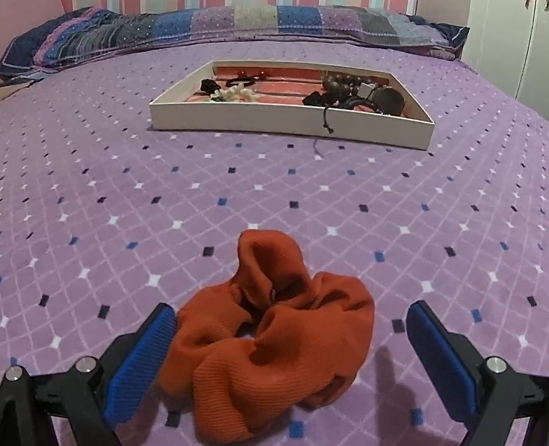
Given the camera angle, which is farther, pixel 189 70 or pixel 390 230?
pixel 189 70

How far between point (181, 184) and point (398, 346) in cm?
19.9

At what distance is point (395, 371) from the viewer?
0.382 ft

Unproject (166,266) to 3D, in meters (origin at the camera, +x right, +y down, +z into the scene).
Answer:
(-0.065, 0.026, 0.166)

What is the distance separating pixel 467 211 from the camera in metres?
0.208

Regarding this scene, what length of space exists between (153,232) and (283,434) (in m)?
0.147

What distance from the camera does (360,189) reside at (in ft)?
0.763

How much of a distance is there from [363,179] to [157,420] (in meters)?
0.229

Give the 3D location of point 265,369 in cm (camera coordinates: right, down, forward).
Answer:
(-0.3, 4.4, 8.1)

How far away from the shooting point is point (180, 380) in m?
0.096

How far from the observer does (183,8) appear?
1309 millimetres

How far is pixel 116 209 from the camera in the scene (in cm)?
20.6

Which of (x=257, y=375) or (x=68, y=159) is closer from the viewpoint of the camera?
(x=257, y=375)

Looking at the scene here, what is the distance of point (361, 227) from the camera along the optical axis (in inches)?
7.73

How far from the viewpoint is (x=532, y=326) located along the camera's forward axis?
0.118 meters

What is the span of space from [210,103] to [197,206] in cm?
14.5

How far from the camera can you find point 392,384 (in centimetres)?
11.2

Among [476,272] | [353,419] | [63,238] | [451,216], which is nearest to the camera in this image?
[353,419]

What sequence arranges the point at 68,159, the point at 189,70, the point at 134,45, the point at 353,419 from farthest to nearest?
the point at 134,45 > the point at 189,70 > the point at 68,159 > the point at 353,419

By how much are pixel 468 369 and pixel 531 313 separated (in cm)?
12.5

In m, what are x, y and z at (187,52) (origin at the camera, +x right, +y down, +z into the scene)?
(-0.275, -0.522, 0.765)

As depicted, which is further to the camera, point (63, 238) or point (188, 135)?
point (188, 135)

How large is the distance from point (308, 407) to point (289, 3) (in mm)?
1782
